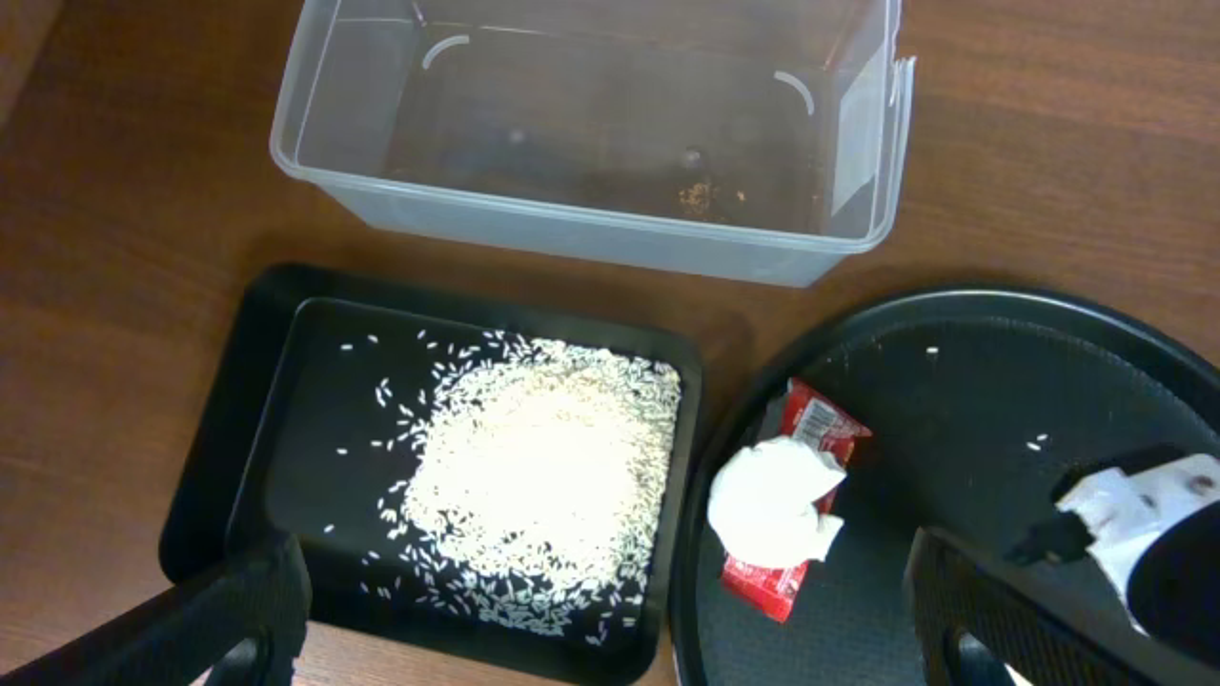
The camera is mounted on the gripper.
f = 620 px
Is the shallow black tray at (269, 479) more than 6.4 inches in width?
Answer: Yes
